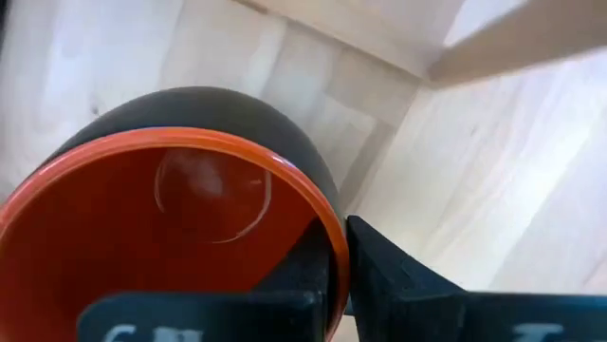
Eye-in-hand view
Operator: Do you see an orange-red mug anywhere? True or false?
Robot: true
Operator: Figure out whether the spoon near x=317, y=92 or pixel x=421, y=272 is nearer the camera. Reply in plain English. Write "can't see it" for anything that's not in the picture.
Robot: can't see it
